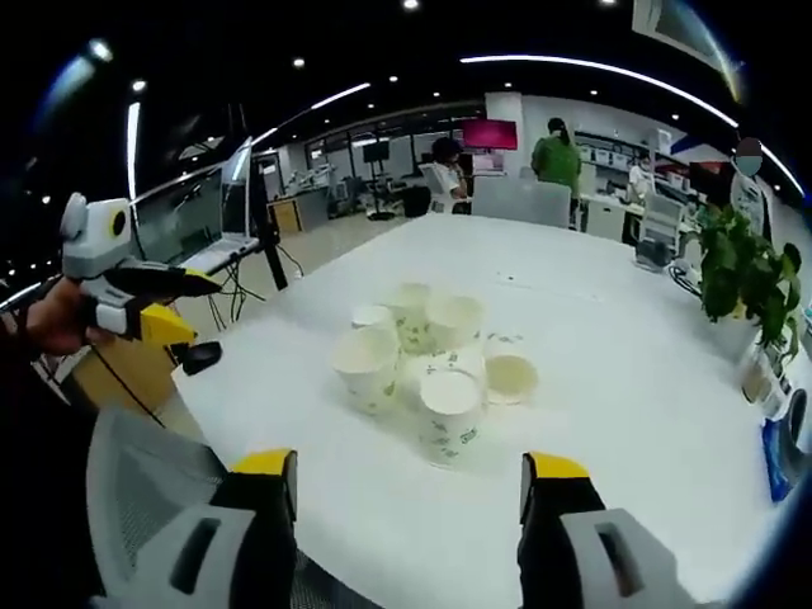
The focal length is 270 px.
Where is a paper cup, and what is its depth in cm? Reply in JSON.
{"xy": [364, 355], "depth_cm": 27.6}
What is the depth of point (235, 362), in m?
0.412
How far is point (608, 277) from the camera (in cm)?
54.1
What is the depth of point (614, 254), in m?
0.672
